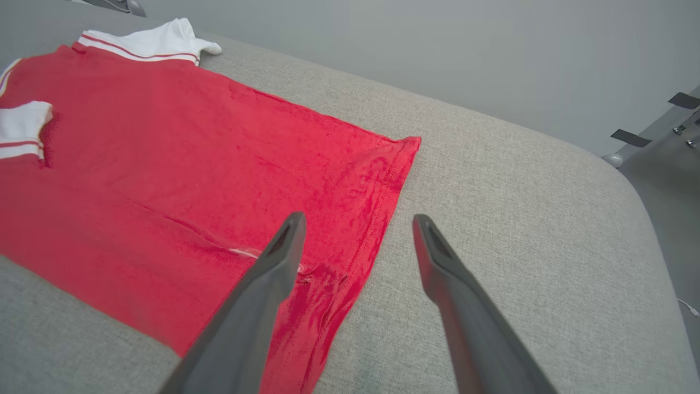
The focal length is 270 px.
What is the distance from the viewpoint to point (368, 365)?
0.572ft

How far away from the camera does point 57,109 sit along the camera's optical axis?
0.26m

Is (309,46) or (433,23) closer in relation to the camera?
(433,23)

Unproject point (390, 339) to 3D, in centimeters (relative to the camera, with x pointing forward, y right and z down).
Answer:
(18.4, 2.9, 9.9)

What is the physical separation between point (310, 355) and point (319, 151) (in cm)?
17.3

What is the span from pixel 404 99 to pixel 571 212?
225mm

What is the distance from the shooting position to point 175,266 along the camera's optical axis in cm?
19.1

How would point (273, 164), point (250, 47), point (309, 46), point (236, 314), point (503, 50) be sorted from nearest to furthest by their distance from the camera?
point (236, 314)
point (273, 164)
point (250, 47)
point (503, 50)
point (309, 46)

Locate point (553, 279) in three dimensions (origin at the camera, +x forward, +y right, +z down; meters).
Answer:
(0.223, 0.174, 0.071)

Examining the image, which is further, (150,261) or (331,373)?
(150,261)

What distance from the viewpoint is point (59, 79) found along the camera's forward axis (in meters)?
0.29

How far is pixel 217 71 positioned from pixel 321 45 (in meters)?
0.32

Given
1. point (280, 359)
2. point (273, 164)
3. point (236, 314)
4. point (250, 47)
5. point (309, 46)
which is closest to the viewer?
point (236, 314)

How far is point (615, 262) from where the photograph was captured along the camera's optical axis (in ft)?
0.80

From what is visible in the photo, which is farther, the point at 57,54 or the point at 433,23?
the point at 433,23

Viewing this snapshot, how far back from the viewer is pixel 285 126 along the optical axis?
0.28 m

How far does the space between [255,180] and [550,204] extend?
292mm

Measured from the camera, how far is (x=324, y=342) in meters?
0.17

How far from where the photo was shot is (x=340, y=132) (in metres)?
0.28

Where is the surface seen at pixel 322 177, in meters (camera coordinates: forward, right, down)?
(0.244, -0.023, -0.016)

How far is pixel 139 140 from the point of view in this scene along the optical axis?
0.25 metres

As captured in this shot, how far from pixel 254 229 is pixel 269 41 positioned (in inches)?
22.18

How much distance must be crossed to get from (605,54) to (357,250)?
517 mm
